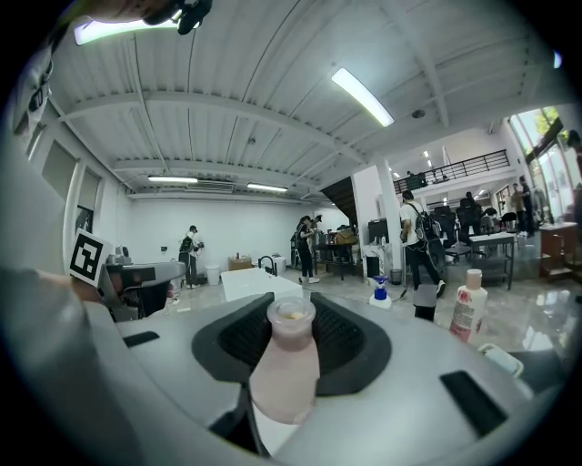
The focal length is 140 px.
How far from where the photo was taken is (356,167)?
13.665 feet

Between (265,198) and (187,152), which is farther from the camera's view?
(265,198)

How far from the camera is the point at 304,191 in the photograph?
6671 millimetres

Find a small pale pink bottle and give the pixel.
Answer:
[284,368]

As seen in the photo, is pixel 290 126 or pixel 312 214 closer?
pixel 290 126

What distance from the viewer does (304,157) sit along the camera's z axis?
4057 millimetres

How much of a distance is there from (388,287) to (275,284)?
9.971 ft

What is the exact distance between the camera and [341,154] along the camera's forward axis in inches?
152.12

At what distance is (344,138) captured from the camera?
10.218 ft

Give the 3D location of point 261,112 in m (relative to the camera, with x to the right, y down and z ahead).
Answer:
(-0.553, -2.163, 2.051)

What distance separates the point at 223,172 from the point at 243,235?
3.013m

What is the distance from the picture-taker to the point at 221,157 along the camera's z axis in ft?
11.458

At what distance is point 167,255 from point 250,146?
513.2cm

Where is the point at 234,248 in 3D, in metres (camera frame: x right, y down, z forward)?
(-2.547, 0.849, 5.819)

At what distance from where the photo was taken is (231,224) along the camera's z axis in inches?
230.51

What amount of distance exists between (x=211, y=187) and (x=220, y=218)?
4.969 ft

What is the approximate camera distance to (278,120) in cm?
223.4
